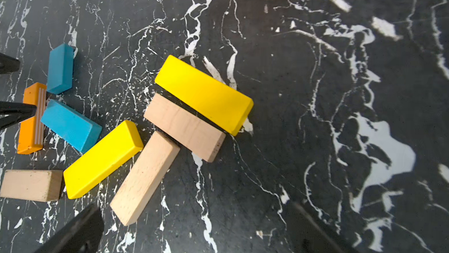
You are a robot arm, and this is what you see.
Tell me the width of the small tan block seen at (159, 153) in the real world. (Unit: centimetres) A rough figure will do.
3cm

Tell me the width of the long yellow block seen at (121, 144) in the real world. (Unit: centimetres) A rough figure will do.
3cm

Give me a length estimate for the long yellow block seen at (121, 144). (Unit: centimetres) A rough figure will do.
9cm

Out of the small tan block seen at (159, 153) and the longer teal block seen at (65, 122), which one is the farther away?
the longer teal block

